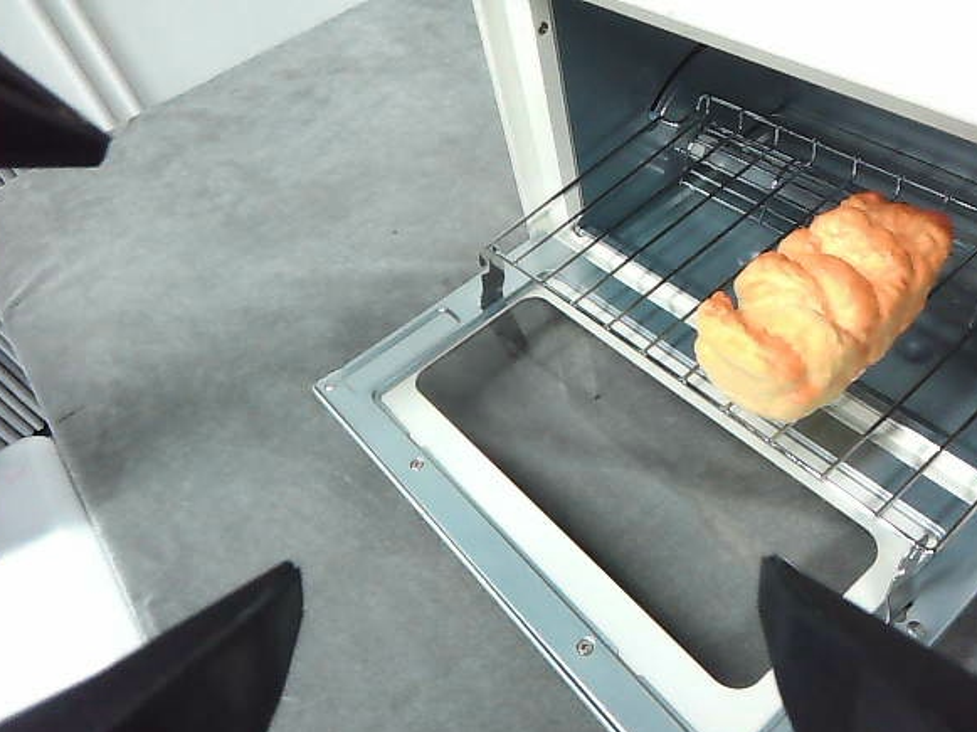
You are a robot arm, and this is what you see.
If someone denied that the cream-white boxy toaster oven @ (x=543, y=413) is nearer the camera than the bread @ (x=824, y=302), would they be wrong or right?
Right

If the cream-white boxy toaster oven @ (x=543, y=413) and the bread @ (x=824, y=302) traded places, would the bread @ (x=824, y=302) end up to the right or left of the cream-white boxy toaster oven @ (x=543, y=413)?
Left

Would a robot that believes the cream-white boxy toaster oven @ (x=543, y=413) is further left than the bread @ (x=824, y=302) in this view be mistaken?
No

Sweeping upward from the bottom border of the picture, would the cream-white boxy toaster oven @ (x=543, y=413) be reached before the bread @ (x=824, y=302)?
Yes

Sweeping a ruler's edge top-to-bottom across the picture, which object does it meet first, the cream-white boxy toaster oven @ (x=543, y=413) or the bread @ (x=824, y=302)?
The bread

